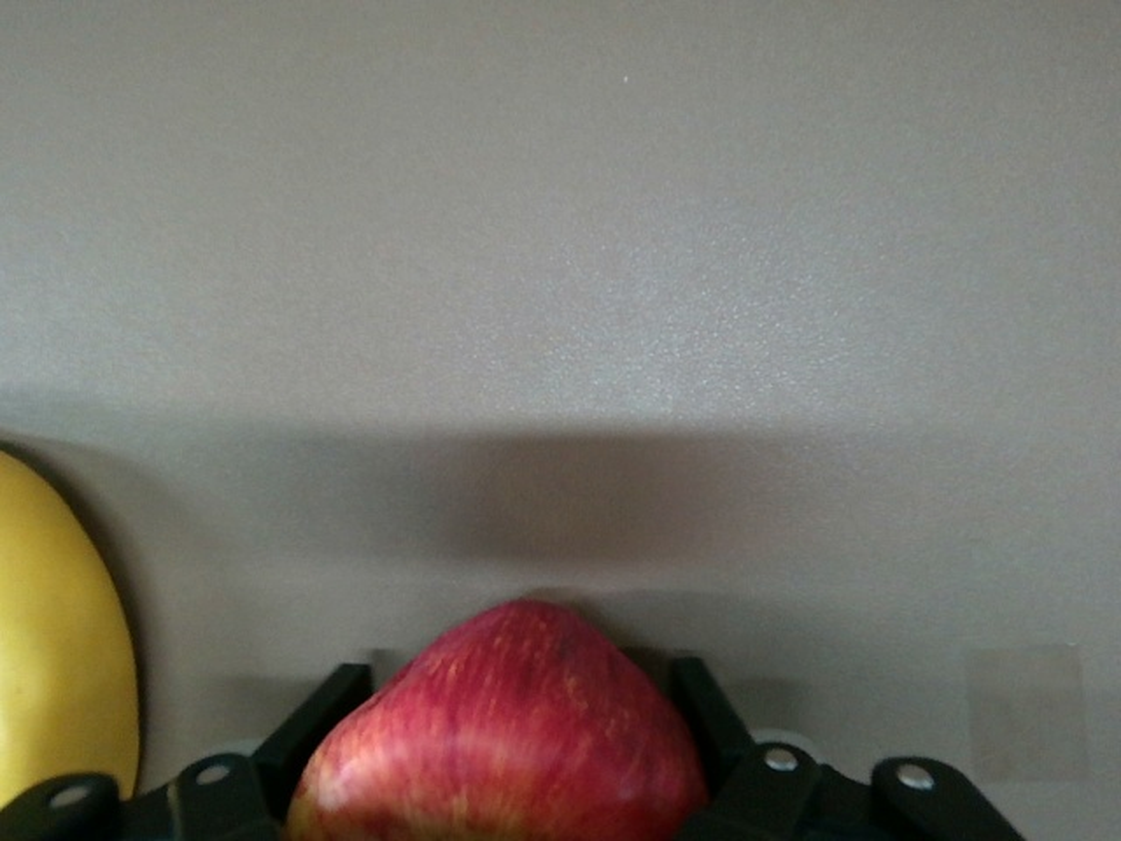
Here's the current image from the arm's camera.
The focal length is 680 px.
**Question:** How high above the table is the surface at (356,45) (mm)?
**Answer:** 0mm

